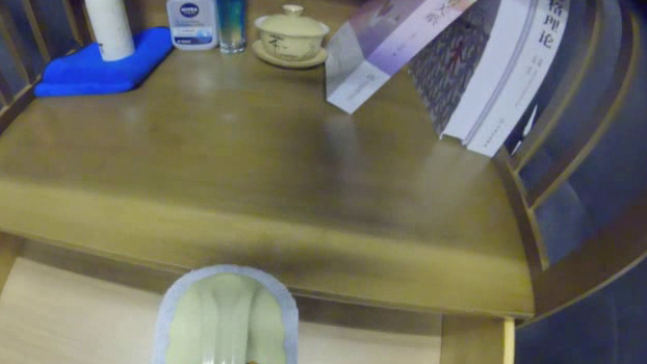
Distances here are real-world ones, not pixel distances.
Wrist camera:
The Euclidean distance from the spot at (x=92, y=154) to the spot at (x=340, y=111) measures 233 mm.
From the viewpoint of this photo, the spot at (x=340, y=111) is 325 mm away.
The direct distance between the spot at (x=351, y=155) and the spot at (x=415, y=300) works out to 141 mm.
Measured from the camera, the spot at (x=274, y=43) is 345 mm away.
From the lens, the spot at (x=415, y=300) is about 199 mm away.
Along the camera's viewing axis, the spot at (x=172, y=309) is 139 mm out.
The spot at (x=351, y=155) is at a depth of 281 mm.
From the lens, the spot at (x=92, y=154) is about 234 mm away.
